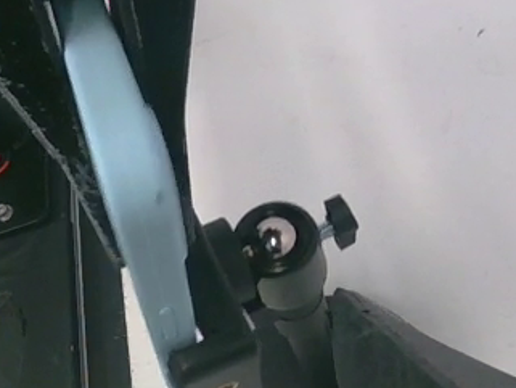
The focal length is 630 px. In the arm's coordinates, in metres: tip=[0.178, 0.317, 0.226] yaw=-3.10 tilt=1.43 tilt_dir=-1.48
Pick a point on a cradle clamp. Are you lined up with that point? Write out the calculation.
Cradle clamp: at (214, 380)
Where the gripper would land if lowered straight down: (177, 307)
Offset right in the picture ≈ 0.002 m
Offset up in the picture ≈ -0.010 m
Picture right, in the arm's axes = (cos(yaw), sin(yaw)) = (cos(-3.10), sin(-3.10)) = (-0.999, -0.042)
Picture up, in the arm's axes = (-sin(yaw), cos(yaw)) = (0.042, -0.999)
Move = offset right × picture right + offset up × picture up = 0.002 × (-0.999, -0.042) + (-0.010) × (0.042, -0.999) = (-0.002, 0.010) m
New position = tip + move = (0.178, 0.317) + (-0.002, 0.010) = (0.176, 0.327) m
Length of the move = √((-0.002)² + 0.010²) = 0.010 m
Lined up (within 0.02 m)? 0.010 < 0.02, so yes
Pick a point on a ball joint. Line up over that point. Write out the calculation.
Ball joint: at (280, 237)
Where the gripper would land if lowered straight down: (177, 307)
Offset right in the picture ≈ 0.019 m
Offset up in the picture ≈ 0.039 m
Picture right, in the arm's axes = (cos(yaw), sin(yaw)) = (cos(-3.10), sin(-3.10)) = (-0.999, -0.042)
Picture up, in the arm's axes = (-sin(yaw), cos(yaw)) = (0.042, -0.999)
Move = offset right × picture right + offset up × picture up = 0.019 × (-0.999, -0.042) + 0.039 × (0.042, -0.999) = (-0.017, -0.040) m
New position = tip + move = (0.178, 0.317) + (-0.017, -0.040) = (0.161, 0.277) m
Length of the move = √((-0.017)² + (-0.040)²) = 0.043 m
Lined up already (within 0.02 m)? 0.043 ≥ 0.02, so no
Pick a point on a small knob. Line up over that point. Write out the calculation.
Small knob: at (339, 222)
Where the gripper would land if lowered straight down: (177, 307)
Offset right in the picture ≈ 0.037 m
Offset up in the picture ≈ 0.049 m
Picture right, in the arm's axes = (cos(yaw), sin(yaw)) = (cos(-3.10), sin(-3.10)) = (-0.999, -0.042)
Picture up, in the arm's axes = (-sin(yaw), cos(yaw)) = (0.042, -0.999)
Move = offset right × picture right + offset up × picture up = 0.037 × (-0.999, -0.042) + 0.049 × (0.042, -0.999) = (-0.035, -0.051) m
New position = tip + move = (0.178, 0.317) + (-0.035, -0.051) = (0.143, 0.266) m
Length of the move = √((-0.035)² + (-0.051)²) = 0.062 m
Lined up already (within 0.02 m)? 0.062 ≥ 0.02, so no
